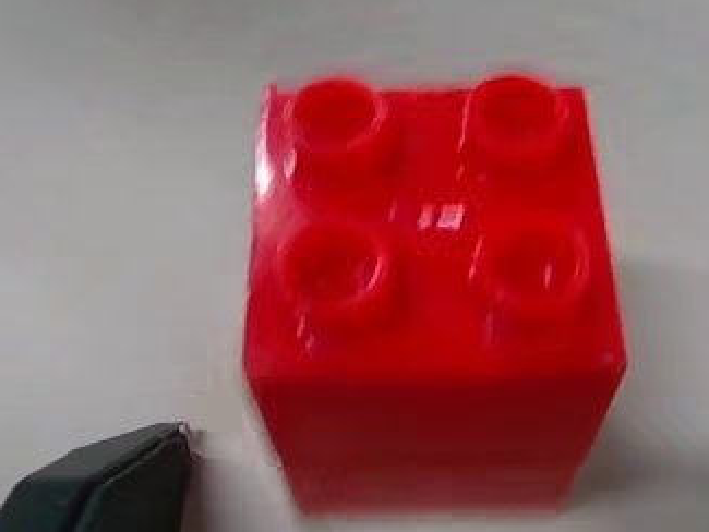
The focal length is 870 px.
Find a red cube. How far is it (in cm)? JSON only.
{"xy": [433, 349], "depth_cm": 7.5}
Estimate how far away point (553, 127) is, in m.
0.084
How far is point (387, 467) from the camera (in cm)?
8.9
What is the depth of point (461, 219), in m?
0.081
